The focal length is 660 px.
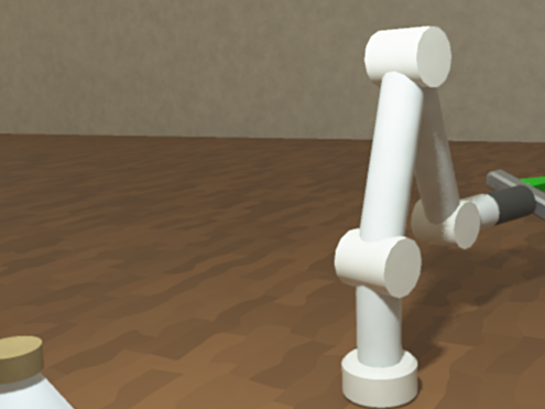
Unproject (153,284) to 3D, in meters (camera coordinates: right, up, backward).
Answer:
(-0.180, -0.122, -1.028)

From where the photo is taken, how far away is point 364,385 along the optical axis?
604 mm

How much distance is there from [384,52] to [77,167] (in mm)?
2169

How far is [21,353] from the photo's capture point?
1.127ft

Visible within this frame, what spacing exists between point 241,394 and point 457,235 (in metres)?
0.291

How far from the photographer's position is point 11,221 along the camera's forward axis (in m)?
1.582

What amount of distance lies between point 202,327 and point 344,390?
0.259 meters

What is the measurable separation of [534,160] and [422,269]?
1.434 m

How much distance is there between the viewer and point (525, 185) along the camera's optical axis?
84.7 centimetres

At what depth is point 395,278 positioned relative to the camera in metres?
0.587

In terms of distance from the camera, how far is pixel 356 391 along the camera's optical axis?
612mm

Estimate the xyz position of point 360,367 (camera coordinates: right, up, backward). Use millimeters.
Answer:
(82, -152, -616)

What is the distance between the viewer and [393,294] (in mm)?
588

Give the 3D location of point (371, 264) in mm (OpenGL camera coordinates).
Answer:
(89, -53, -586)

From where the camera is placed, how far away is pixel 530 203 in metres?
0.812

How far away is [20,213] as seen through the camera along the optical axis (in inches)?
65.95

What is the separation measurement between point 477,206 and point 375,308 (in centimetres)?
24.0
